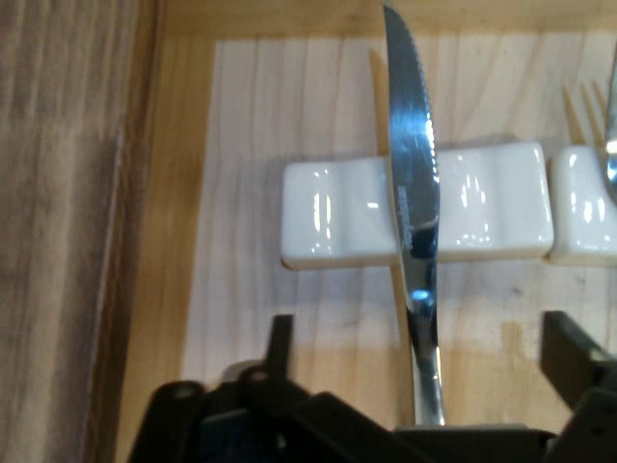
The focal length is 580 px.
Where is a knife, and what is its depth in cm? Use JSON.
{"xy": [415, 177], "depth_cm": 22.8}
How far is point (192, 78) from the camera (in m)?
0.278
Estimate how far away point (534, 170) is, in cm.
22.3
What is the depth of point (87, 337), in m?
0.151
